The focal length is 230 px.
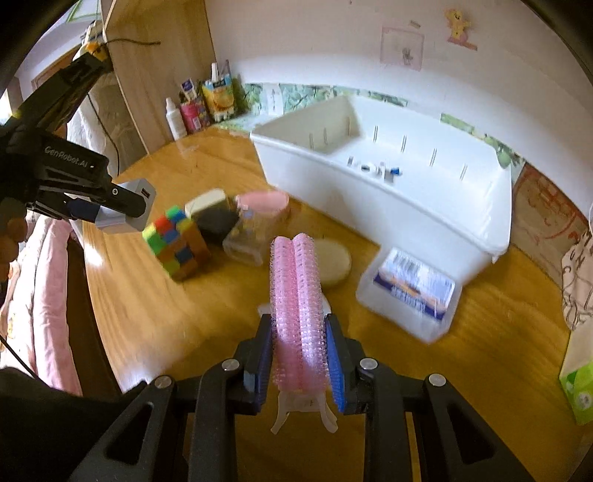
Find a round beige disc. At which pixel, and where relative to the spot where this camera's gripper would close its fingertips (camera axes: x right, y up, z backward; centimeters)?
(332, 261), offset (3.0, 3.7, -9.0)

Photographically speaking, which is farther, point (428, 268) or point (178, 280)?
point (178, 280)

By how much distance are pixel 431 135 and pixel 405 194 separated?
9.46 inches

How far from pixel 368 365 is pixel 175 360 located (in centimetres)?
19.3

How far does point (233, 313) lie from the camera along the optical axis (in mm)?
213

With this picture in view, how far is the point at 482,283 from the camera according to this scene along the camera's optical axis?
0.665 ft

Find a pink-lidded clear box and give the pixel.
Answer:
[259, 222]

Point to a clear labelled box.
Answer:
[411, 293]

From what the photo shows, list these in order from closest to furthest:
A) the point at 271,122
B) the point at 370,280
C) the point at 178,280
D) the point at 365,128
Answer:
1. the point at 370,280
2. the point at 178,280
3. the point at 271,122
4. the point at 365,128

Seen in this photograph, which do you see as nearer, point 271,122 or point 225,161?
point 271,122

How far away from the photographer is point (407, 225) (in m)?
0.186

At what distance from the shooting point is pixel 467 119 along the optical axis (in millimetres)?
227

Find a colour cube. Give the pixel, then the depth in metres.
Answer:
(174,243), 0.207 metres

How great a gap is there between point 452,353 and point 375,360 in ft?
0.500

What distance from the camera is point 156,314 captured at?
216mm

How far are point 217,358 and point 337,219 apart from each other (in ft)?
0.642

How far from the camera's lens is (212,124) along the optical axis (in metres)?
0.546

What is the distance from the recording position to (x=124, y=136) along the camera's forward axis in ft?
1.480

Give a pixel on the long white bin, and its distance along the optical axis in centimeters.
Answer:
(389,192), 17.4 centimeters

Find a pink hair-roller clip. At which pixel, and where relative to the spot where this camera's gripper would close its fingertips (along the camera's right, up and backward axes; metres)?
[298, 289], offset (-0.002, 0.022, 0.012)

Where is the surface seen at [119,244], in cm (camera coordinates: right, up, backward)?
(-29.8, 2.9, -29.1)

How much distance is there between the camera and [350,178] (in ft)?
0.646

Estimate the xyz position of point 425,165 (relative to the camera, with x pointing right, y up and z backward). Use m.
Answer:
(0.217, 0.168, -0.329)
